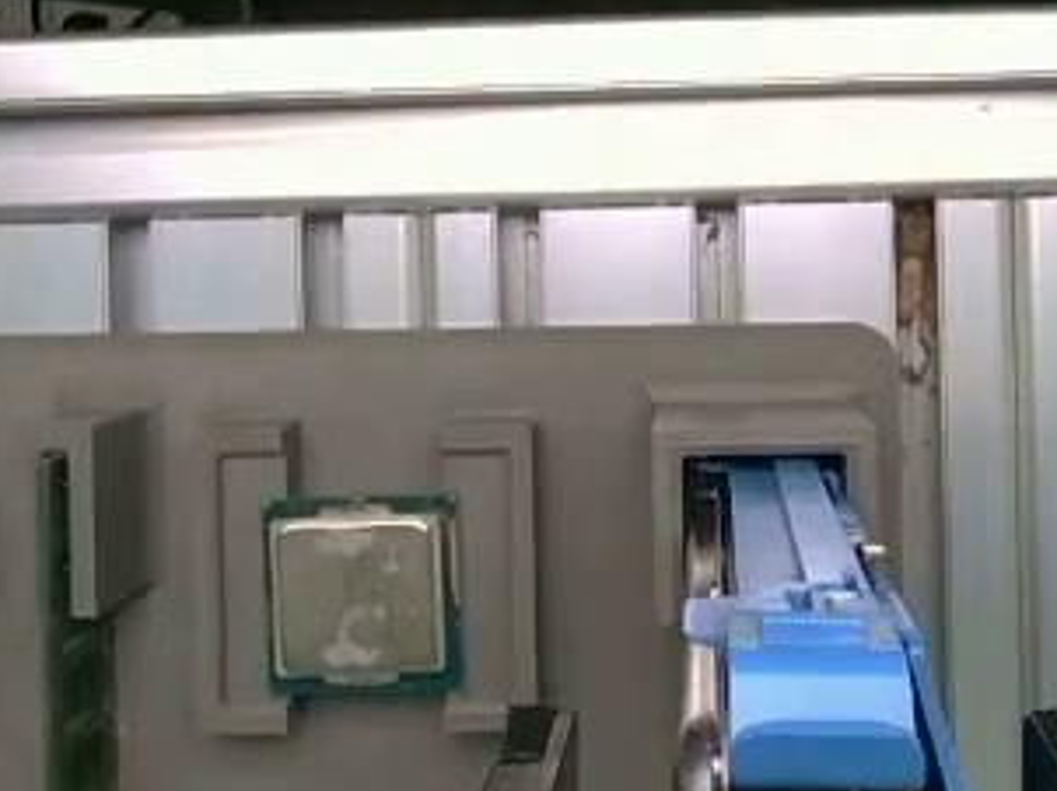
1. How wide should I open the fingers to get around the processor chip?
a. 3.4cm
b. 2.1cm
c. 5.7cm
a
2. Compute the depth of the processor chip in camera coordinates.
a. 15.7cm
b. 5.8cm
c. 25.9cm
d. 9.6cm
c
